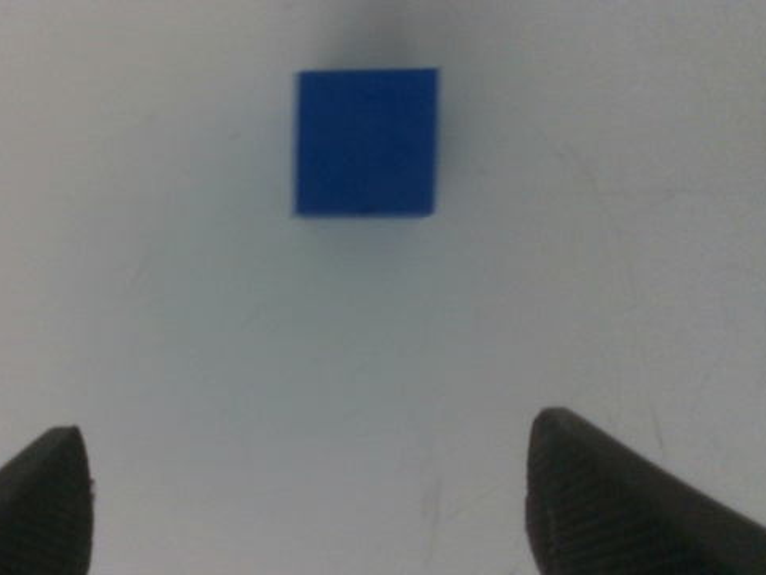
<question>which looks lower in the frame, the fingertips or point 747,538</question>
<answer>point 747,538</answer>
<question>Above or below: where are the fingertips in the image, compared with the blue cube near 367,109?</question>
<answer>below</answer>
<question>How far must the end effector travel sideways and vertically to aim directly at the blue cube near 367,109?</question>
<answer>2.2 cm right; 4.0 cm up</answer>
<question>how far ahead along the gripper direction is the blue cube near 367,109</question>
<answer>~15.4 cm</answer>
